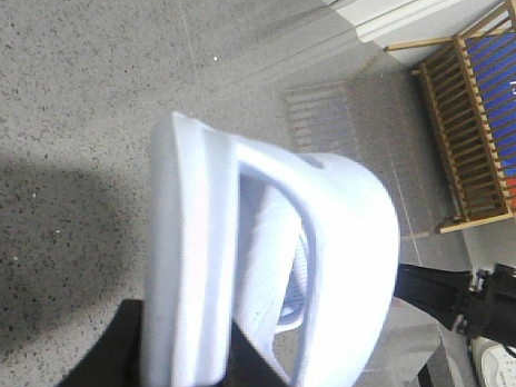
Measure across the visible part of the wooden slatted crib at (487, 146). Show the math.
Real size ≈ 45.6 cm
Endpoints: (456, 35), (507, 217)
Apparent size = √((507 − 456)² + (217 − 35)²) = 189 px
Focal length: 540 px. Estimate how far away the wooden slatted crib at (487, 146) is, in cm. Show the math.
Depth = focal length × real size / apparent size = 540 × 45.6 / 189 = 130.3 cm
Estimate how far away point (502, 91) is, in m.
1.28
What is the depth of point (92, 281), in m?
0.34
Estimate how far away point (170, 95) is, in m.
0.47
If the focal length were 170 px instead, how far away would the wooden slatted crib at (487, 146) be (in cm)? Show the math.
Depth = focal length × real size / apparent size = 170 × 45.6 / 189 = 41.0 cm
